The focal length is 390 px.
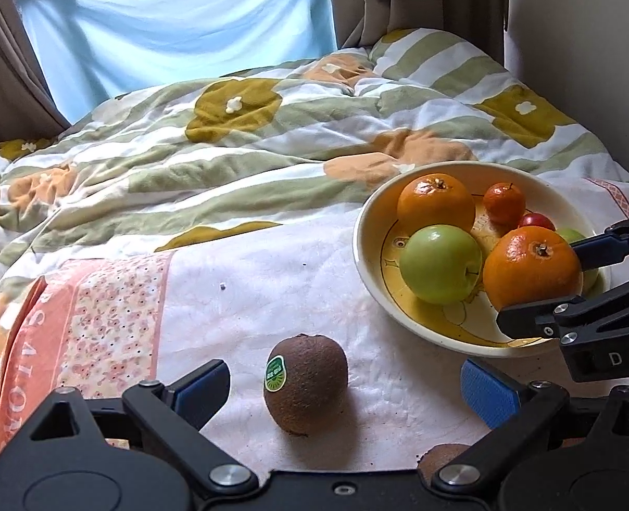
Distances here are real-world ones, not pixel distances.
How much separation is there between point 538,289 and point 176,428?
17.3 cm

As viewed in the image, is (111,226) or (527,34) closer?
(111,226)

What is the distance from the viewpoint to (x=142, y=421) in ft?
0.254

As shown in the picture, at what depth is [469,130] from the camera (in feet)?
2.278

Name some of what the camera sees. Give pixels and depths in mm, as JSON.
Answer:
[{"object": "brown kiwi", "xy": [305, 391], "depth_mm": 203}, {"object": "cloth", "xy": [268, 289], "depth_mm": 305}, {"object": "flowered quilt", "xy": [226, 159], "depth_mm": 766}, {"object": "bowl", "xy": [370, 247], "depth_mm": 289}]

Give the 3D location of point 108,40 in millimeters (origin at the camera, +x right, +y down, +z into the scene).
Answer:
(-794, -817, 1152)

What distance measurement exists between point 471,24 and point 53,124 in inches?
62.43

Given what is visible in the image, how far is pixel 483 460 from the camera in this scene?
6.1 centimetres

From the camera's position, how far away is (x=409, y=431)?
21.0cm

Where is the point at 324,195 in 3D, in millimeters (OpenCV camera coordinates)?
(16, -99, 639)

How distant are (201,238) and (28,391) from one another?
15.76 inches

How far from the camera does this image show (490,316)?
24.8 centimetres

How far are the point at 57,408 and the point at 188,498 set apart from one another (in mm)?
53

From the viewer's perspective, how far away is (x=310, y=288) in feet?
0.981

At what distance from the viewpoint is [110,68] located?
1231mm

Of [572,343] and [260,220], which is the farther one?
[260,220]

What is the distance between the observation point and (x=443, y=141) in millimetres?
687

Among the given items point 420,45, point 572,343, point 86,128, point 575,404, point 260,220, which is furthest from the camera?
point 86,128
